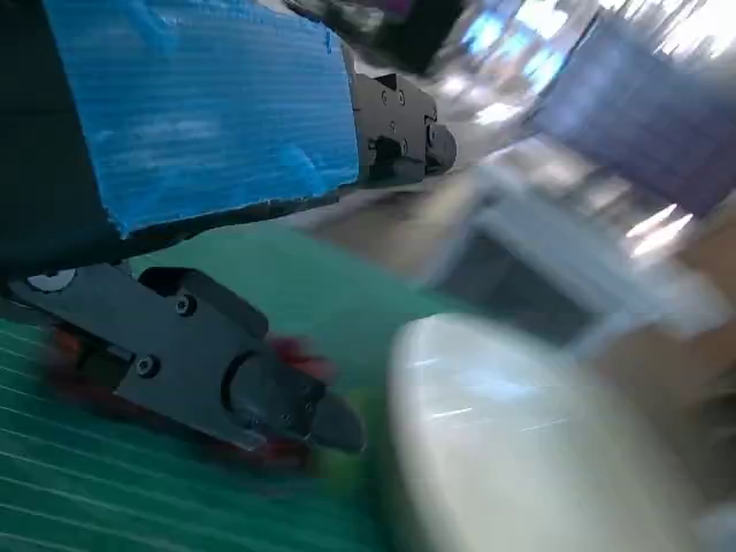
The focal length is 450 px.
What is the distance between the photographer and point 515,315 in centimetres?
164.7

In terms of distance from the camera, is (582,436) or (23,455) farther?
(582,436)

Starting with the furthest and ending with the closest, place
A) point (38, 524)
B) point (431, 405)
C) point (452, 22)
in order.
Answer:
1. point (452, 22)
2. point (431, 405)
3. point (38, 524)

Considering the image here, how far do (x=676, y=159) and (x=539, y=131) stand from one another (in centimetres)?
36.9

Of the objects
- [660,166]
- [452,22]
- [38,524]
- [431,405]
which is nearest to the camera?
[38,524]

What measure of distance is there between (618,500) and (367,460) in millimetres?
214

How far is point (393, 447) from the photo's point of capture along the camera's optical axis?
0.269 meters

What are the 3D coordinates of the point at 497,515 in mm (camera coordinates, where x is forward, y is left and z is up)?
(292, -85, -154)

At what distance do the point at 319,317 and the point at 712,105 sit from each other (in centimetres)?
130.5

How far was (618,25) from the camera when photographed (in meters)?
1.154

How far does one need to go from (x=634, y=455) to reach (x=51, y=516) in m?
0.392

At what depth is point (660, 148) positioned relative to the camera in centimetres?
122.7

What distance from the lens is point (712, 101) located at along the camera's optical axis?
114.6 centimetres

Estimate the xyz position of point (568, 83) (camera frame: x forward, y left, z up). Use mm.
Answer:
(1239, -560, 542)

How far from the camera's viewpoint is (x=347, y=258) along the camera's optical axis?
1.565 feet

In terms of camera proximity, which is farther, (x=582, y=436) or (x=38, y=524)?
(x=582, y=436)

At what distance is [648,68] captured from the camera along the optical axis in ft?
3.830

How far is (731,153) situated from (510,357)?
1.214 metres

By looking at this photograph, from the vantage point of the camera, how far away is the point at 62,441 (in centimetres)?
20.2

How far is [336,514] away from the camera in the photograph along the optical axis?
0.789ft

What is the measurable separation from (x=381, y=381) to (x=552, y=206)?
112.8 centimetres

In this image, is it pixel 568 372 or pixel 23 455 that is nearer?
pixel 23 455

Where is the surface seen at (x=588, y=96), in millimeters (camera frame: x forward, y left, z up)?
(1236, -613, 506)
